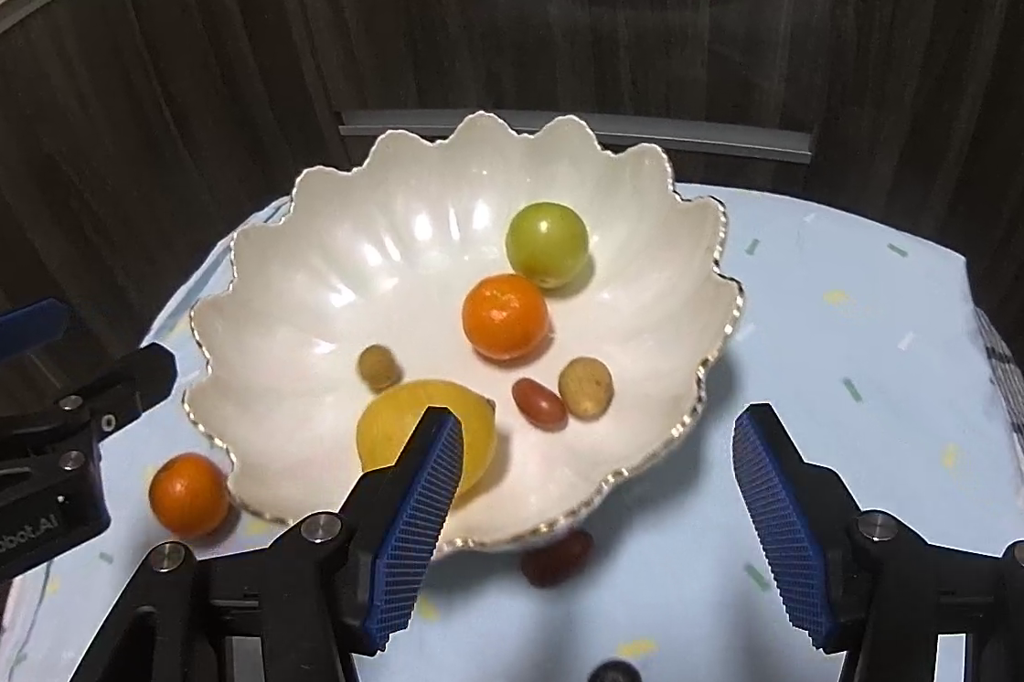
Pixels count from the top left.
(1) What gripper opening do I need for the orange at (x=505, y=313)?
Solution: The orange at (x=505, y=313): about 0.044 m.
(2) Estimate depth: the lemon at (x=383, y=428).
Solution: 0.210 m, roughly.
